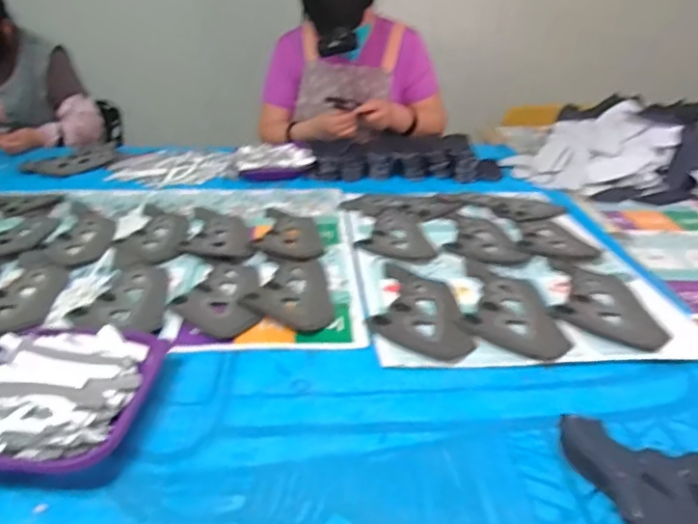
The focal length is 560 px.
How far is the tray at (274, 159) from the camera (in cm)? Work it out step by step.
Edges: (232, 163), (316, 160)
Physical size ≈ 18.2 cm
Apparent size = √((316 - 232)² + (163 - 160)²) = 84 px
Depth = focal length · physical size / apparent size = 560 · 18.2 / 84 = 121.3 cm
